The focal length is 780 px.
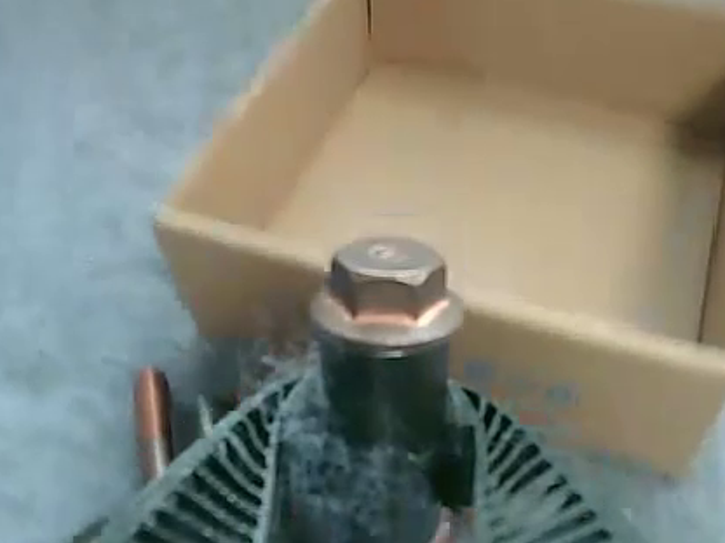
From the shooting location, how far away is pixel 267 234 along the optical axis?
10.88 inches

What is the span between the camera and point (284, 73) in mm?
263

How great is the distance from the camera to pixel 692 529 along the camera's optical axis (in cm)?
20.3

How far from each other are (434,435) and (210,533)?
0.03 m

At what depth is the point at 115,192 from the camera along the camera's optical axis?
11.75 inches

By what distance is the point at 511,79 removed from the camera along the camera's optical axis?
1.039ft

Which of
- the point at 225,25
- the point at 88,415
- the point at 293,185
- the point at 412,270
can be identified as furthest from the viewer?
the point at 225,25

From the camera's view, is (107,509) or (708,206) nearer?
(107,509)

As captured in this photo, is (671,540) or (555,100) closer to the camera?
(671,540)

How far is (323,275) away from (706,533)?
121 mm

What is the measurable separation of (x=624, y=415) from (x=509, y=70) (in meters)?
0.17

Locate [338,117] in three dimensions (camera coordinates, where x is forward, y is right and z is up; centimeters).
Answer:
(31.1, -0.9, 6.1)

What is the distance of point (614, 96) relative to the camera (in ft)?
0.99

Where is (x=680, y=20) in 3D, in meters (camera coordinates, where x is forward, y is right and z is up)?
(0.269, 0.113, 0.090)

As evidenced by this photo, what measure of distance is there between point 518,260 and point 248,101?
0.10 m

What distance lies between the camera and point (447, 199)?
283mm

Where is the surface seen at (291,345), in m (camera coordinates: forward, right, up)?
(0.240, -0.021, -0.022)

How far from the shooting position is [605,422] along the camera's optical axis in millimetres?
205

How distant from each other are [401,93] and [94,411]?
170 mm

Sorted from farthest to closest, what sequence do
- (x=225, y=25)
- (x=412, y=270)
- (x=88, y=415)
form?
1. (x=225, y=25)
2. (x=88, y=415)
3. (x=412, y=270)

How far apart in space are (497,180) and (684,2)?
3.53 inches

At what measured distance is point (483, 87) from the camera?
0.32 meters

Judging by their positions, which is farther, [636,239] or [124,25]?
[124,25]
